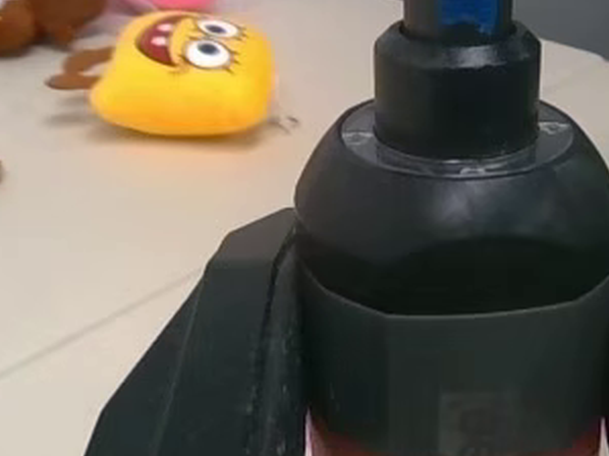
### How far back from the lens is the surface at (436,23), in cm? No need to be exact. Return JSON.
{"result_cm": 7}

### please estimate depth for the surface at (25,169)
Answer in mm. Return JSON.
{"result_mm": 395}

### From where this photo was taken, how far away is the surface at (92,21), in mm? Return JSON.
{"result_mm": 559}

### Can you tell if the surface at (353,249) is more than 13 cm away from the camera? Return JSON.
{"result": false}

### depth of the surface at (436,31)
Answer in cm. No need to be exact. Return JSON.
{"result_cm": 7}

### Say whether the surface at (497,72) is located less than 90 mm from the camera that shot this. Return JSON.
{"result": true}

